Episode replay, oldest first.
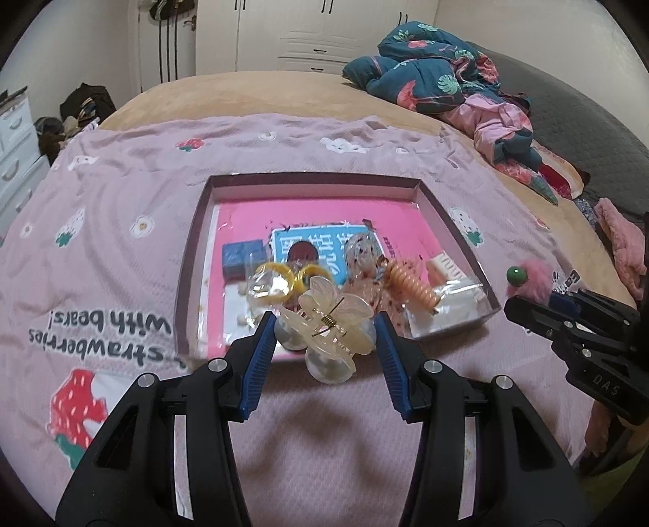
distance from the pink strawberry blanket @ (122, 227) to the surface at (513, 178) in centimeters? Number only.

97.6

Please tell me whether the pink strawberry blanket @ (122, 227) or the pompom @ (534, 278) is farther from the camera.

pink strawberry blanket

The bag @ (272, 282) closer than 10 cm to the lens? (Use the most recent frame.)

No

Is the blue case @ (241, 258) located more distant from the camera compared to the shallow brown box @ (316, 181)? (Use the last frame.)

No

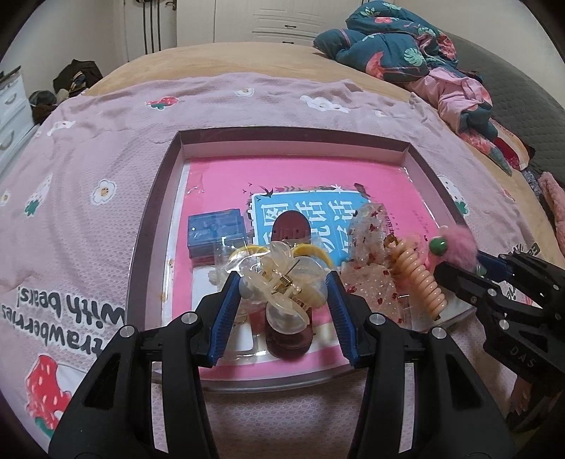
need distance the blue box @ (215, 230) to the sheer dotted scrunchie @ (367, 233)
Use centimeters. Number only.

10.7

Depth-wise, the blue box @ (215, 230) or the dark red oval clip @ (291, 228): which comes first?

blue box

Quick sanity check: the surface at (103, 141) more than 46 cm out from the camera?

No

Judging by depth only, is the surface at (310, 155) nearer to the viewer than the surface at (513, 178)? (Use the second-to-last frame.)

Yes

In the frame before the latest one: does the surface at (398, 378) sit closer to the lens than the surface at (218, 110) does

Yes

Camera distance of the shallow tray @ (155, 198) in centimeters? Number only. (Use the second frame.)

15.5

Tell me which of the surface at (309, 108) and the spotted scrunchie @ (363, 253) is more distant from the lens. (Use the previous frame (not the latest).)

surface at (309, 108)

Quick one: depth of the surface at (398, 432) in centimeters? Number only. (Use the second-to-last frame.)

16.1

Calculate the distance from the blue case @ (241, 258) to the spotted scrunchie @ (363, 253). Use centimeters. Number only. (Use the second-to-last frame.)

11.2

